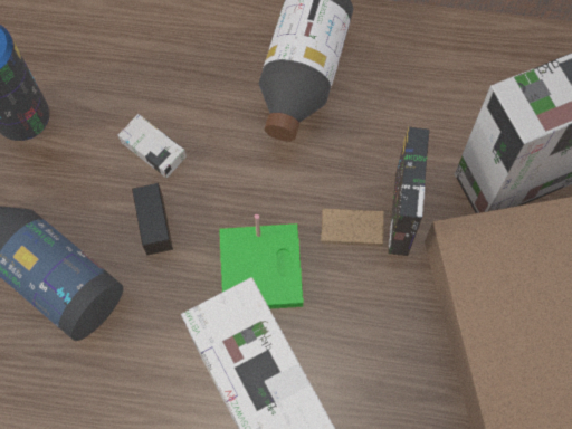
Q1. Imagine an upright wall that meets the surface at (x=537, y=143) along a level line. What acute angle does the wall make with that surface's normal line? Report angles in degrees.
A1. 89

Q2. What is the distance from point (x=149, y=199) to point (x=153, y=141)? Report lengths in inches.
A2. 2.5

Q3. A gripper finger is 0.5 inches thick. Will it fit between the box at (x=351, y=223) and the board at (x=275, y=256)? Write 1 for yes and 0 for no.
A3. 1

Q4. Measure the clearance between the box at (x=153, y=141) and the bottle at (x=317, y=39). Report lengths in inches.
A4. 3.0

